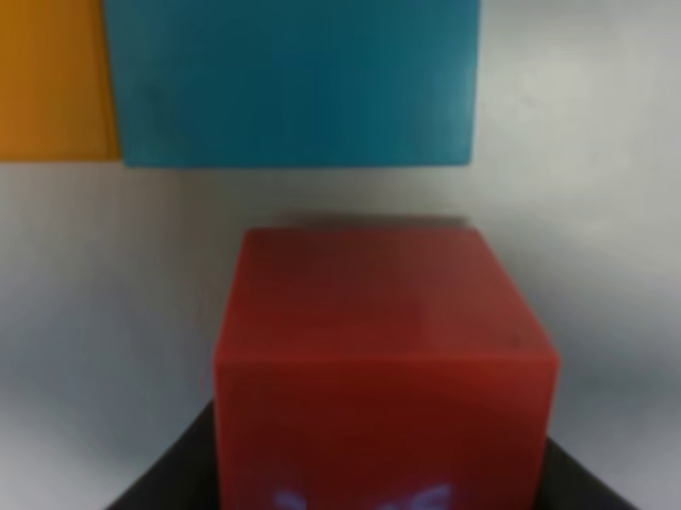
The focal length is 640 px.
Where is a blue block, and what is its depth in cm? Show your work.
Position in the image: (298, 81)
Edges: (113, 83), (475, 83)
Apparent size = 475 - 113 = 362 px
Real size: about 4.1 cm
Distance from the camera = focal length * real size / apparent size = 640 * 4.1 / 362 = 7.2 cm
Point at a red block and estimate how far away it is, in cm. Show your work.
Position in the image: (382, 362)
Edges: (215, 368), (557, 368)
Apparent size = 557 - 215 = 342 px
Real size: about 4.1 cm
Distance from the camera = focal length * real size / apparent size = 640 * 4.1 / 342 = 7.7 cm
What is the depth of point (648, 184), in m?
0.118
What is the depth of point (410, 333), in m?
0.081
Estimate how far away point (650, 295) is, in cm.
12.5
